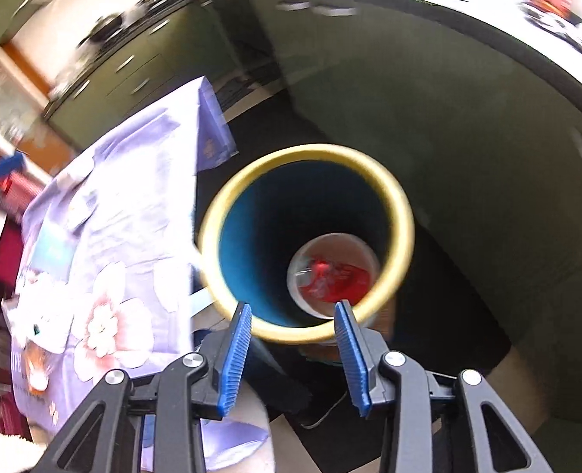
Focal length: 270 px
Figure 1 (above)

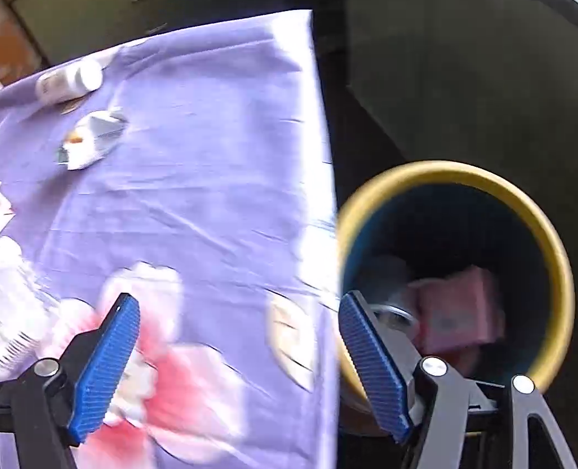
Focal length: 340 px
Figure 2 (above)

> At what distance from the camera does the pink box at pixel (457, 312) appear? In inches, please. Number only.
12.3
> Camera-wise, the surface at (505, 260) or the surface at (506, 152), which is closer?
surface at (505, 260)
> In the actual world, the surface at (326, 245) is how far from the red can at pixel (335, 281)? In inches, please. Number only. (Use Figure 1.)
2.3
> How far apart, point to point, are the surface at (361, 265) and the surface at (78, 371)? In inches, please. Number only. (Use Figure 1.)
17.3
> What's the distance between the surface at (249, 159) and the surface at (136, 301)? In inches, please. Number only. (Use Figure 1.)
43.3
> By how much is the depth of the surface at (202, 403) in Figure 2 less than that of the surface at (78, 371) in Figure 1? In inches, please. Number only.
1.9
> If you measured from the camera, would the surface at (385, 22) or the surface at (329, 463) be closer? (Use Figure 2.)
surface at (329, 463)
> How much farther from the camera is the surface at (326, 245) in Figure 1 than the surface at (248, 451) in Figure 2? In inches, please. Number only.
9.8
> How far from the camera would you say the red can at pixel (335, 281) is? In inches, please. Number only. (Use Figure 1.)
15.6
